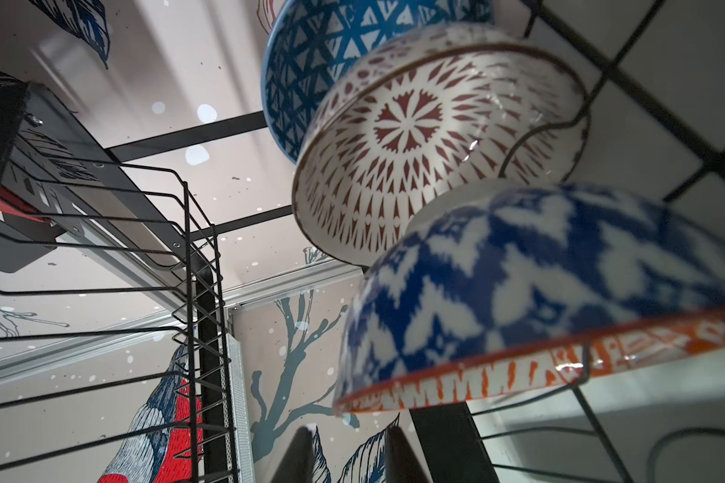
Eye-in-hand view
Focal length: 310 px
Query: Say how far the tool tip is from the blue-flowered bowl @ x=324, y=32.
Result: About 6.5 inches straight-line.
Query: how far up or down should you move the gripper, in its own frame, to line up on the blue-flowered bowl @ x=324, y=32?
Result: You'd move 4.6 inches up.
